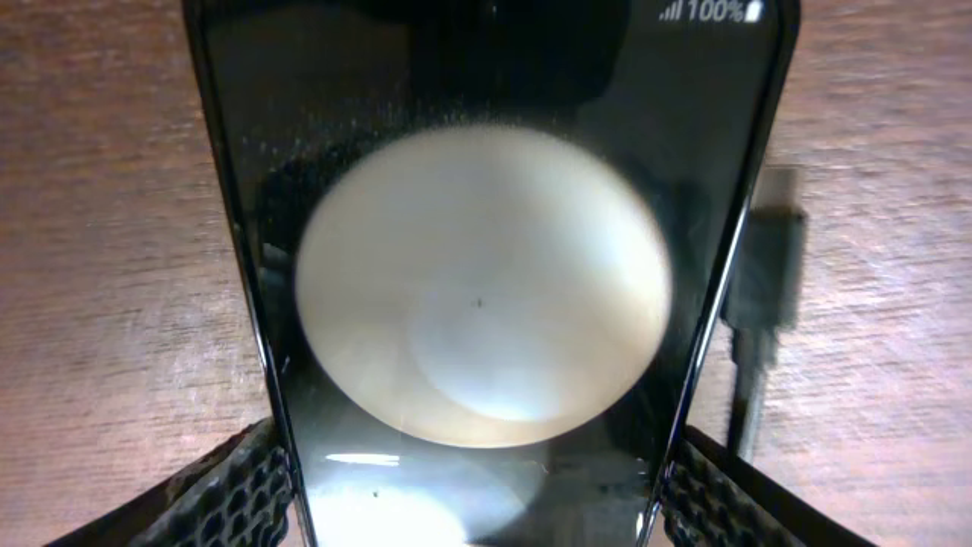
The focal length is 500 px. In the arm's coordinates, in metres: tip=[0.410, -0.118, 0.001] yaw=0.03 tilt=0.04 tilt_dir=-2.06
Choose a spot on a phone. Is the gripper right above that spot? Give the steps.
Phone: at (646, 78)
Where the gripper would land: (481, 448)
Error right in the picture ≈ 0.021 m
Error up in the picture ≈ 0.067 m
Picture right, in the arm's axes = (cos(yaw), sin(yaw)) = (cos(0.03), sin(0.03)) = (1.000, 0.030)
Picture up, in the arm's axes = (-sin(yaw), cos(yaw)) = (-0.030, 1.000)
Move = error right * picture right + error up * picture up = 0.021 * (1.000, 0.030) + 0.067 * (-0.030, 1.000) = (0.019, 0.068) m
Target = tip + move = (0.410, -0.118) + (0.019, 0.068) = (0.429, -0.050) m
Distance to move = sqrt(0.019^2 + 0.068^2) = 0.071 m
Lined up (within 0.02 m)? 0.071 >= 0.02, so no
